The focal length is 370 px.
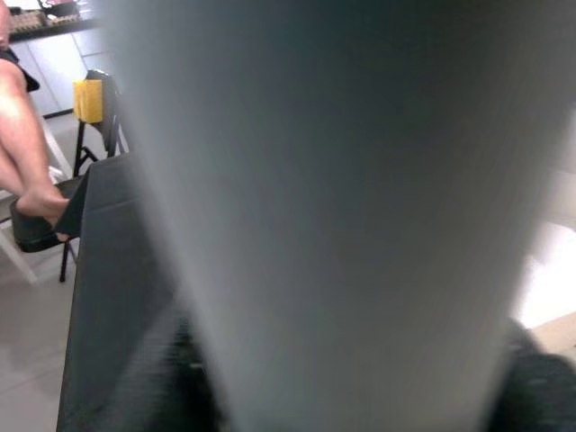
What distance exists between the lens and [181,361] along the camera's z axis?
65 mm

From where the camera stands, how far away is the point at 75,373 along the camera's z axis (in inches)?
8.85

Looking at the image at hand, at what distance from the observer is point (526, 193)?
0.168ft

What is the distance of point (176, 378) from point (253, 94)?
4.9cm

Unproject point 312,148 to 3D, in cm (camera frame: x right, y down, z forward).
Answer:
(0.4, -0.8, 4.9)

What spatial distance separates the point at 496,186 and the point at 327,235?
0.080 ft

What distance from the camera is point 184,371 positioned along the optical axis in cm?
6.5

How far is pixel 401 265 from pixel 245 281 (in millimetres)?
24

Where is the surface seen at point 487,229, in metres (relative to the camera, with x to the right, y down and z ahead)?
(0.029, 0.002, 0.053)

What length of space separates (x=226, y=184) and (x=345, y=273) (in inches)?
0.85

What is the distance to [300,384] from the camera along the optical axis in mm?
61

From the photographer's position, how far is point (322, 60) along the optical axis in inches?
1.84

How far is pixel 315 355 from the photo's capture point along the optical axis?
0.059 meters

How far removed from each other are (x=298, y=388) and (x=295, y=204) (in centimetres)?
3.2

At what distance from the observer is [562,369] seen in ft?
0.197

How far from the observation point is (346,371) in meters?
0.060

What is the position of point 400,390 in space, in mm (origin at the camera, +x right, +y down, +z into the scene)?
(19, 29, 61)

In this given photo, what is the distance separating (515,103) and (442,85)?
10 millimetres
